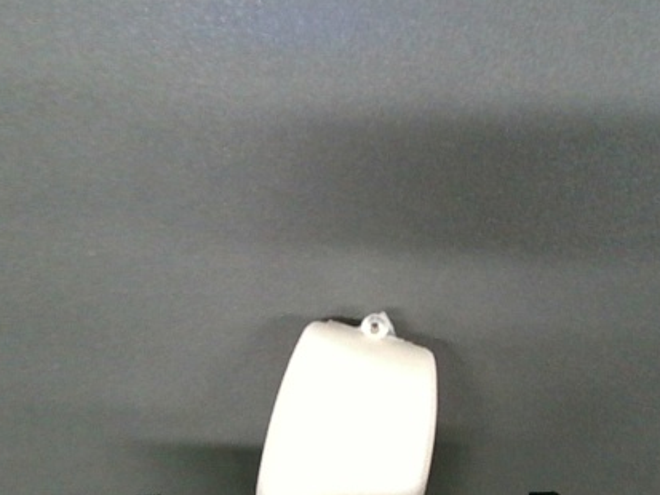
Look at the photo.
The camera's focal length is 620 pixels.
> What depth does the camera see the bun at (345, 454) at? Round it.
That's 13 cm.
> distance from camera to the point at (464, 491)? Round it.
Looks like 17 cm.
> Tell me the distance between the point at (552, 238) and the bun at (345, 454). Round it.
Around 7 cm, point to point.
